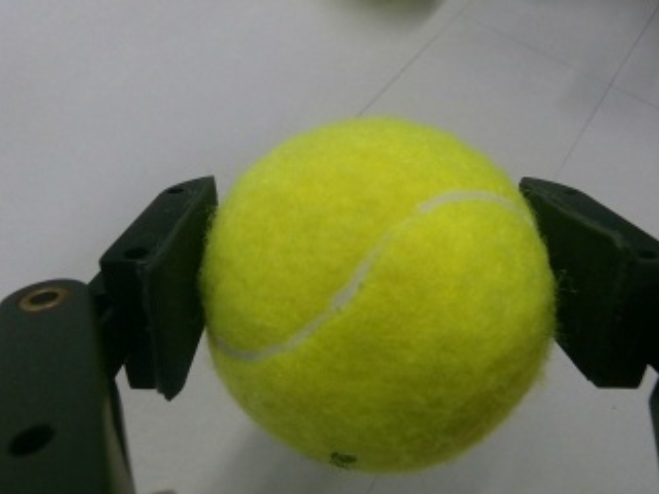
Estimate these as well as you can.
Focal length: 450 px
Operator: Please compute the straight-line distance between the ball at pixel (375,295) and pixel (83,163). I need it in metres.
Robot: The distance is about 0.174m.
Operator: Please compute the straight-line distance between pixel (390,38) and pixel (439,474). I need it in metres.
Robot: The distance is about 0.214m.
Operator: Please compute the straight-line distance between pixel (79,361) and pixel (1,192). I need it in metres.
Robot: The distance is about 0.165m.
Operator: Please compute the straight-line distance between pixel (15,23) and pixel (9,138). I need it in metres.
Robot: The distance is about 0.083m.
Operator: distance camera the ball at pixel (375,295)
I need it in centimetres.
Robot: 6.9cm from the camera.
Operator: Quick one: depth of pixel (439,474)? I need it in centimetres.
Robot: Around 14.2cm.
